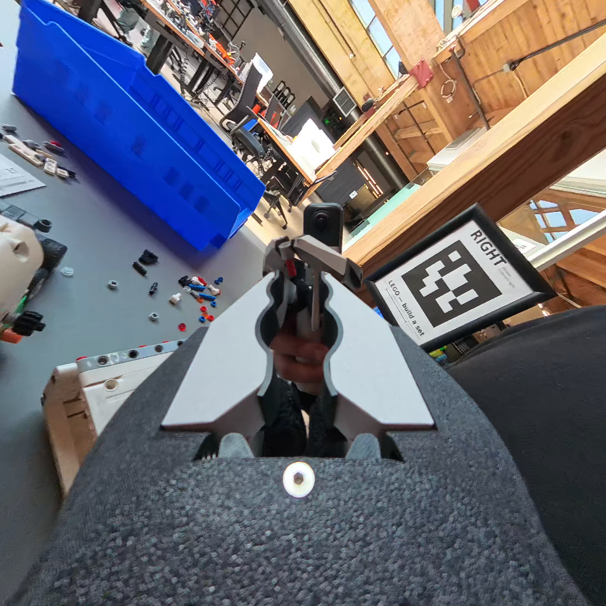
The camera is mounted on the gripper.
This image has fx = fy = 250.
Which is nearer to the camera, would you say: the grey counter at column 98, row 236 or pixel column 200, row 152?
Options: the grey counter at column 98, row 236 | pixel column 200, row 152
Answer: the grey counter at column 98, row 236
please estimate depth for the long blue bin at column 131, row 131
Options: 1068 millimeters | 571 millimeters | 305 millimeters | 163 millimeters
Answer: 305 millimeters
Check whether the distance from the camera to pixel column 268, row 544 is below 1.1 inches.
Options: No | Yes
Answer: No
